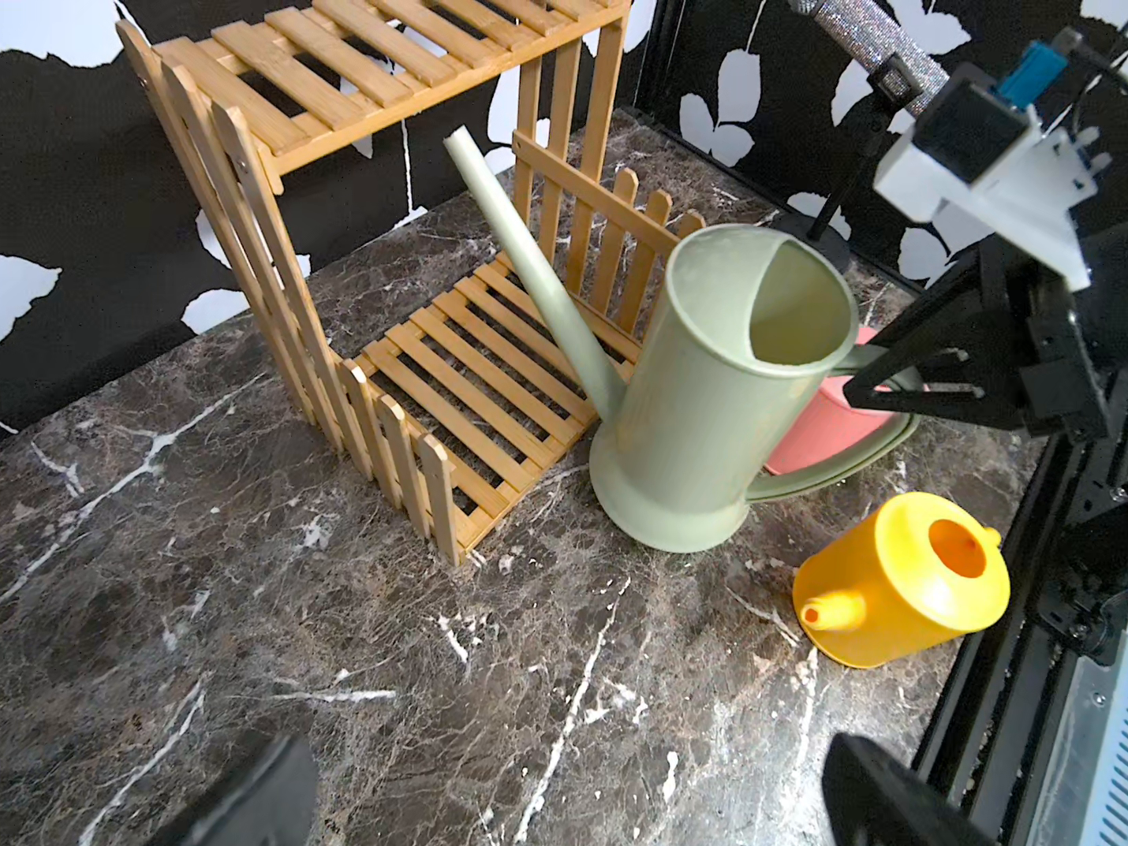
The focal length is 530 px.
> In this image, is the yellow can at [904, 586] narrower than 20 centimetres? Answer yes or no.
yes
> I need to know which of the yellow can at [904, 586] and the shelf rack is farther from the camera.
the yellow can
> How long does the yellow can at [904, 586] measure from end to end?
15.5 centimetres
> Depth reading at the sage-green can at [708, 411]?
31.9 centimetres
